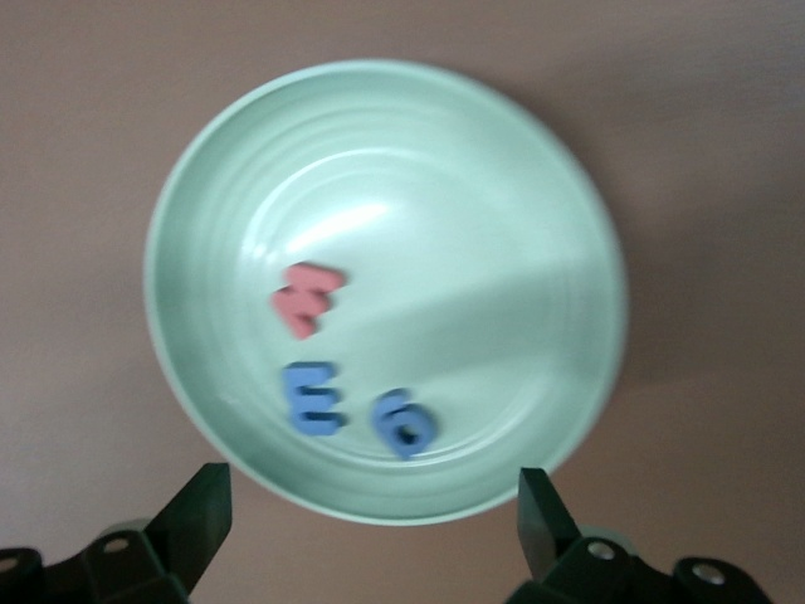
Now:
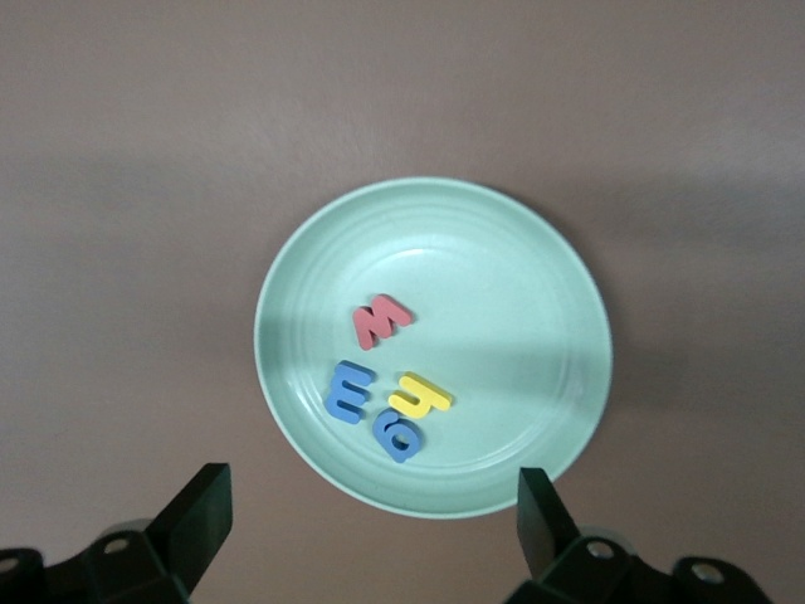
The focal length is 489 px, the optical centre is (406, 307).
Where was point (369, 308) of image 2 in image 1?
[288, 288]
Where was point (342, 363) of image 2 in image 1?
[289, 366]
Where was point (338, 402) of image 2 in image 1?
[305, 414]
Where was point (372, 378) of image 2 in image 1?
[331, 370]
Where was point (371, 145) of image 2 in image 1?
[208, 88]
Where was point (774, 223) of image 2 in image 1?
out of view
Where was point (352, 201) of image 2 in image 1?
[200, 160]
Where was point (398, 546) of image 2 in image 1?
[451, 561]
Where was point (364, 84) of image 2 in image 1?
[167, 17]
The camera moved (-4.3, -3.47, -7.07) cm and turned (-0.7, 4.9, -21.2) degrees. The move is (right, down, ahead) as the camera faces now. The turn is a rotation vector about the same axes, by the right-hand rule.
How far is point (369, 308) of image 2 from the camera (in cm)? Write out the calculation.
Same point in image 1: (288, 288)
Lens distortion: small
Without the rotation = (288, 288) rotated by (0.7, -4.9, 21.2) degrees = (260, 231)
Shift in x = 260 - 369 = -109 px
Pixels from centre = 260 - 406 = -146 px
Depth = (focal length * move right - pixels from centre * move ahead) / shift = (489 * (-4.3) - (-146) * (-7.07)) / (-109) = (-2102.7 - 1032.22) / (-109) = -3134.92 / (-109) = 28.8 cm
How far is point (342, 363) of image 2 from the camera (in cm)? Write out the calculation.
Same point in image 1: (289, 366)
Lens distortion: small
Without the rotation = (289, 366) rotated by (0.7, -4.9, 21.2) degrees = (232, 306)
Shift in x = 232 - 342 = -110 px
Pixels from centre = 232 - 406 = -174 px
Depth = (focal length * move right - pixels from centre * move ahead) / shift = (489 * (-4.3) - (-174) * (-7.07)) / (-110) = (-2102.7 - 1230.18) / (-110) = -3332.88 / (-110) = 30.3 cm
